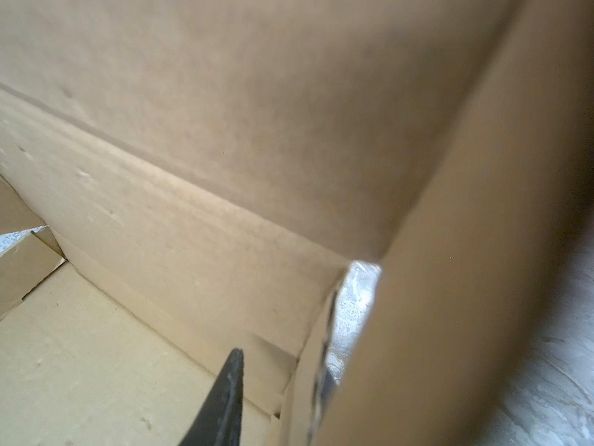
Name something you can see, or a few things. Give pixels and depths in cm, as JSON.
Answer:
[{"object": "tray", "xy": [49, 366], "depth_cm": 19.9}]

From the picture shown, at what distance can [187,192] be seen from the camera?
0.064m

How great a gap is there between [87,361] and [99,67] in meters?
0.258

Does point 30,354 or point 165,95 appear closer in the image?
point 165,95

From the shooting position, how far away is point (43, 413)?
0.601ft

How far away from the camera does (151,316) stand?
0.198 metres

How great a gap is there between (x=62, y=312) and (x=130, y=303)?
8.3 centimetres

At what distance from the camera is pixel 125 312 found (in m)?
0.225

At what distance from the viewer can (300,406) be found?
79 millimetres

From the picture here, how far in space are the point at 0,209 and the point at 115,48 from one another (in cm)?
24.1

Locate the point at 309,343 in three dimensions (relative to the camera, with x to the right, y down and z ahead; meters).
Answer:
(0.004, 0.041, 0.091)

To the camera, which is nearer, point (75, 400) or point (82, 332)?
point (75, 400)

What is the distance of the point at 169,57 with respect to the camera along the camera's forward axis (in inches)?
1.67

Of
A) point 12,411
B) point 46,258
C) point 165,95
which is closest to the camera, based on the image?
point 165,95

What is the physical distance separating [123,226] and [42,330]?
0.224 metres

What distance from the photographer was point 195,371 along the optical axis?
20.8cm

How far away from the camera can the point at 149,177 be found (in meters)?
0.066

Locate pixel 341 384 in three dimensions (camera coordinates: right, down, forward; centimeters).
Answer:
(1.0, 3.6, 6.2)
